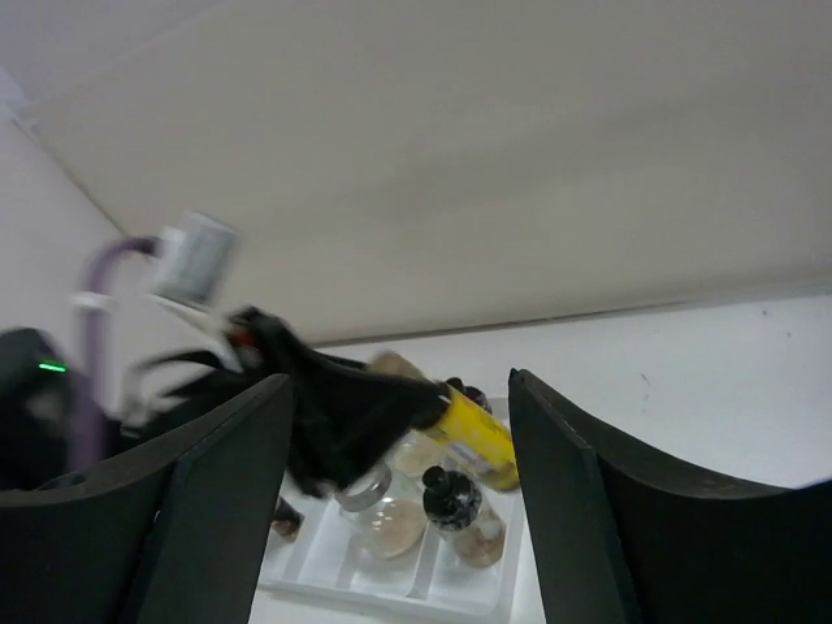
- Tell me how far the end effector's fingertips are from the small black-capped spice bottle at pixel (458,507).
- approximately 394 millimeters
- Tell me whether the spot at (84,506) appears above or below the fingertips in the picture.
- below
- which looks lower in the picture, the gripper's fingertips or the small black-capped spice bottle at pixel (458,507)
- the small black-capped spice bottle at pixel (458,507)
